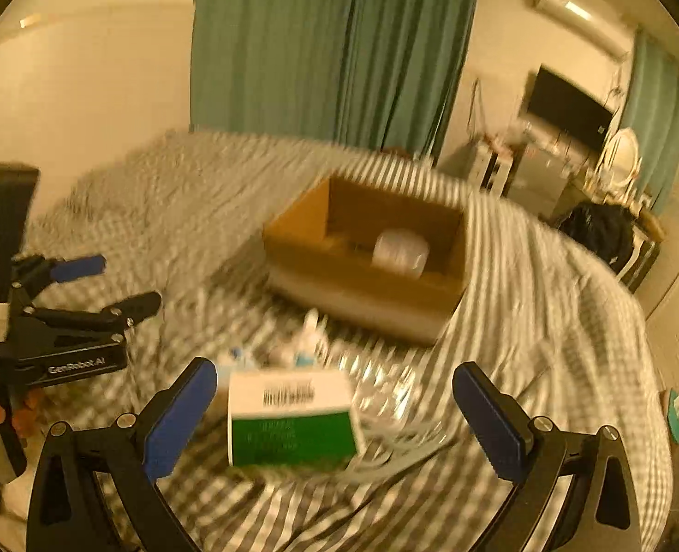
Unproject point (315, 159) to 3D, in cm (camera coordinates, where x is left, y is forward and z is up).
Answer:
(5.9, 67.6, 29.4)

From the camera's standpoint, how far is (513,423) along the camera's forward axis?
6.8 cm

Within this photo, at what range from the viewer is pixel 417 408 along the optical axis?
0.266 m

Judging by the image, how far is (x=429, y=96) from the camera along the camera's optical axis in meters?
1.884

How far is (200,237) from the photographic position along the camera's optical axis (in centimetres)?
43.3

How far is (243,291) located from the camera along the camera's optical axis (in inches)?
14.34

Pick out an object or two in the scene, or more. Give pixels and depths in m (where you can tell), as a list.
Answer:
- checked bed [544, 292]: 0.407 m
- box [290, 419]: 0.175 m
- carton [368, 264]: 0.270 m
- clear tub [400, 250]

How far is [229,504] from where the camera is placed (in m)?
0.177

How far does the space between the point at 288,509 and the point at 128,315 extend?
207 mm

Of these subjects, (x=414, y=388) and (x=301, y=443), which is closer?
(x=301, y=443)

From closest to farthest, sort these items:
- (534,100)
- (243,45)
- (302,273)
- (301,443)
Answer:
(301,443) < (302,273) < (243,45) < (534,100)

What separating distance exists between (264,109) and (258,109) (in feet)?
0.204

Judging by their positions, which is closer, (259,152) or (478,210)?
(478,210)

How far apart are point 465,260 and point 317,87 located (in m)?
1.908

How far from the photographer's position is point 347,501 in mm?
194

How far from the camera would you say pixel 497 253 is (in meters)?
0.469

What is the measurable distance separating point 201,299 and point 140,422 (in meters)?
0.308

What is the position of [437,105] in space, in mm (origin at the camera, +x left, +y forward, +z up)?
(-790, 1908, 1373)
